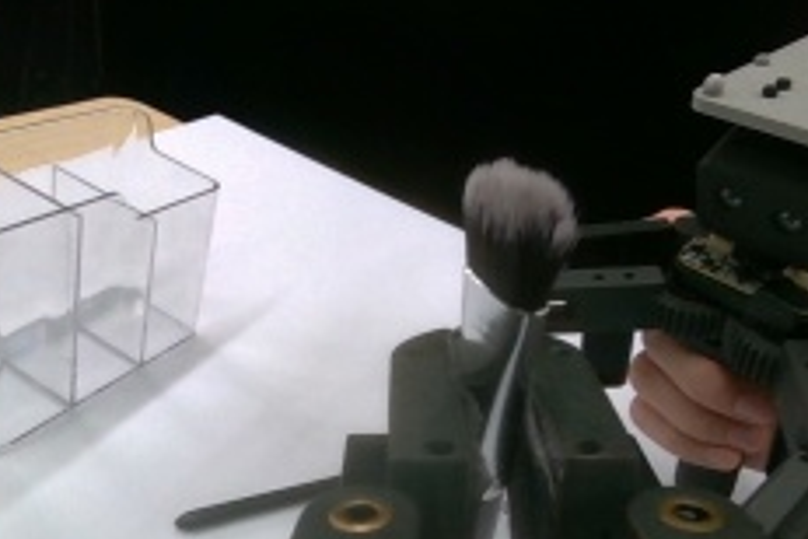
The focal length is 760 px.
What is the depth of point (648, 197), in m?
0.896
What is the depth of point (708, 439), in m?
0.266
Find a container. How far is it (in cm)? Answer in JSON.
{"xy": [40, 222], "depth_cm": 25.8}
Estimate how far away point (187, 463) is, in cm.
32.1
